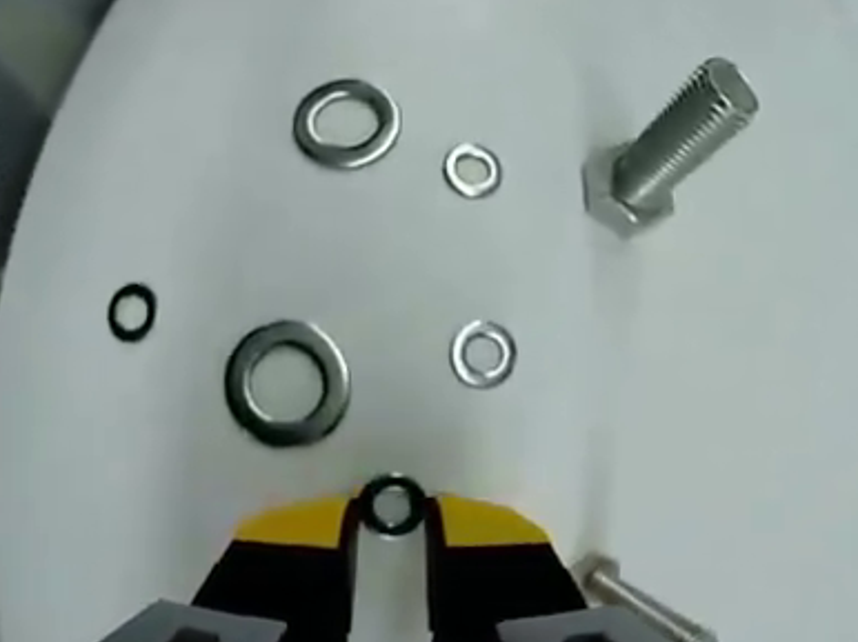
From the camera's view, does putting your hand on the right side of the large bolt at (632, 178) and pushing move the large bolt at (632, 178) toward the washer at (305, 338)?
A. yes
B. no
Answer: A
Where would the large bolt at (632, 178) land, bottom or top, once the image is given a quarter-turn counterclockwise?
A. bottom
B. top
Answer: B
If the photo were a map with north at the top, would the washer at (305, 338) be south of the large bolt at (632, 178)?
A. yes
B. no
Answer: A
